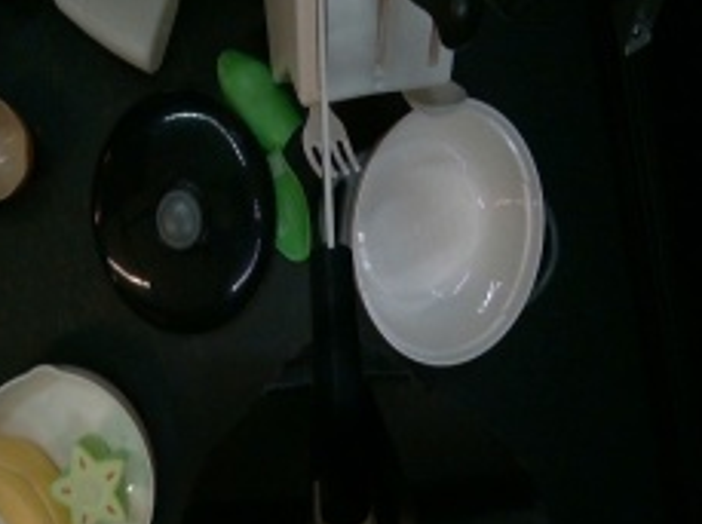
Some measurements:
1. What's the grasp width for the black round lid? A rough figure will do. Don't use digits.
eleven centimetres
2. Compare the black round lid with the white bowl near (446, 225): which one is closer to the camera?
the black round lid
